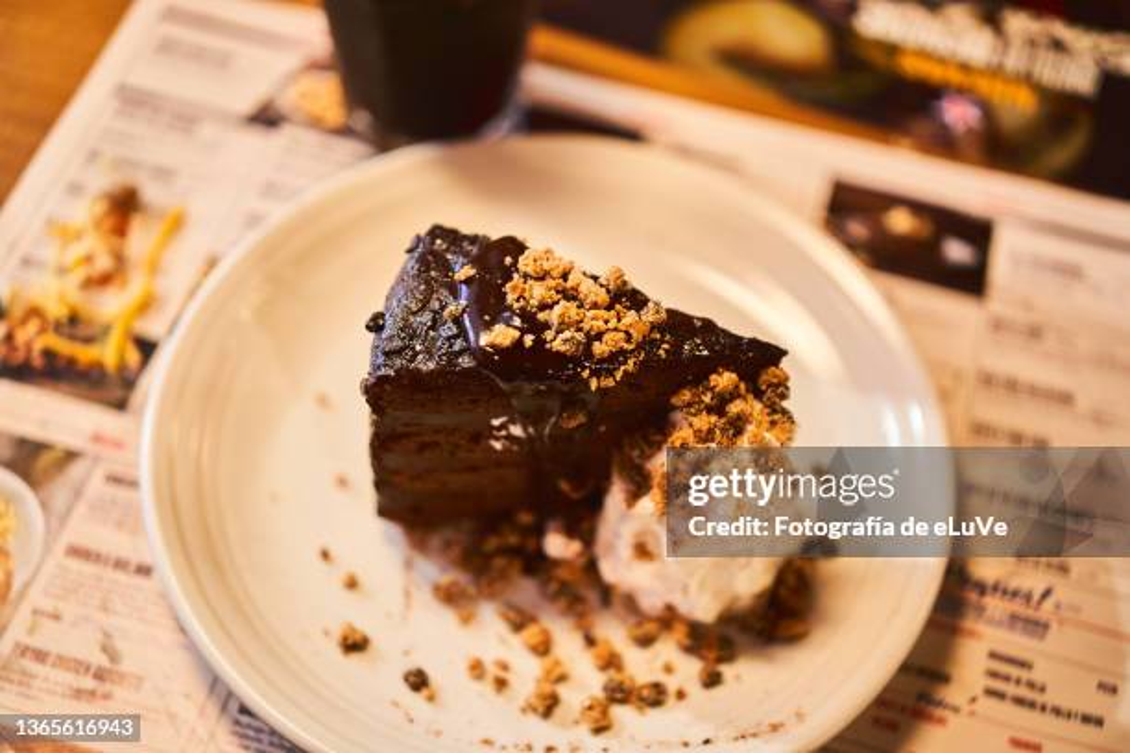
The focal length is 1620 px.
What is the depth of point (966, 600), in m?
0.485
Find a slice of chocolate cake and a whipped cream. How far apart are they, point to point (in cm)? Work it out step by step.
Slice of chocolate cake: pixel (525, 377), depth: about 43.3 cm
Whipped cream: pixel (671, 574), depth: about 45.5 cm
Difference in the image plane: about 6.9 cm
Depth difference = 45.5 - 43.3 = 2.2 cm
Total distance = sqrt(difference in the image plane^2 + depth difference^2) = sqrt(6.9^2 + 2.2^2) = 7.2 cm
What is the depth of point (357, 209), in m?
0.516
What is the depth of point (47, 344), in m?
0.508
